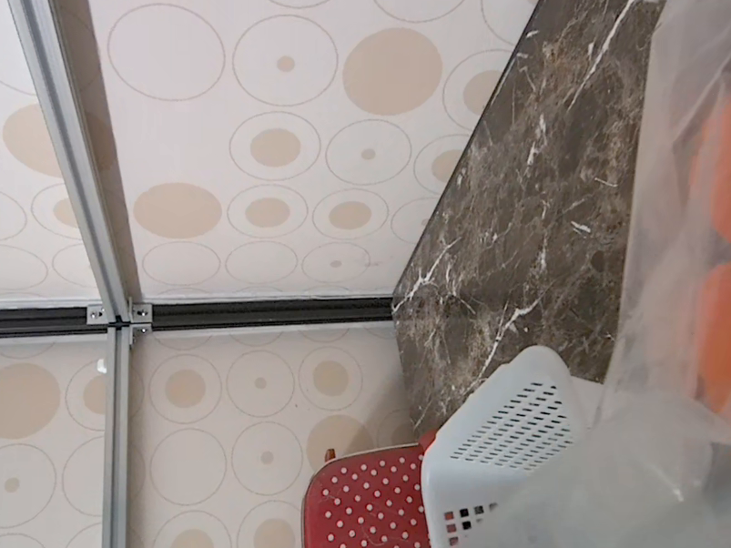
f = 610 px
What's the depth to the surface at (427, 384) (centimeters)? Number only.
82.2
What's the depth to the surface at (411, 276) (centimeters)? Number only.
87.5
What's the depth to the surface at (395, 64) (centimeters)? Number only.
65.0
What's the depth to the surface at (528, 251) (centimeters)? Number only.
57.1
What's the depth to the surface at (524, 339) (centimeters)? Number only.
57.5
